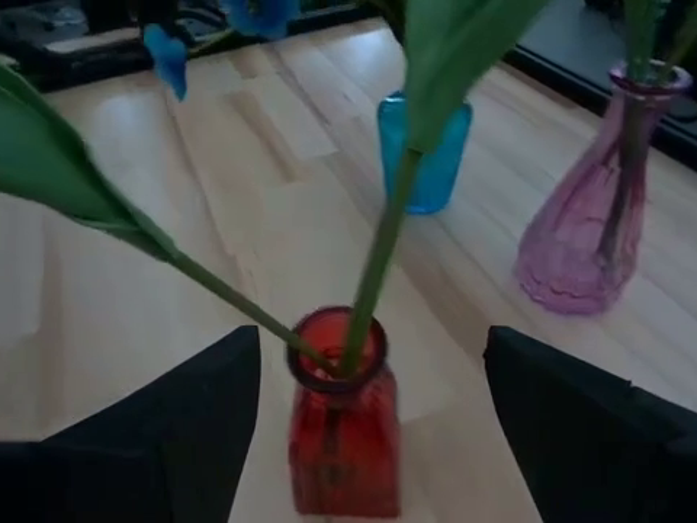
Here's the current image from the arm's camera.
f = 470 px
approach-axis distance from the jaw tips to the purple vase at [577, 254]: 16.4 centimeters
wrist cam up-down from the gripper's centerline to the stem at [350, 361]: down 3.4 centimeters
the red vase at [344, 445] offset from fingertips: left 0.6 centimeters, down 8.0 centimeters, forward 5.7 centimeters
gripper lateral delta to the purple vase at [577, 254]: right 13.2 centimeters
gripper advance needed to reach the stem at [350, 361]: 4.6 centimeters
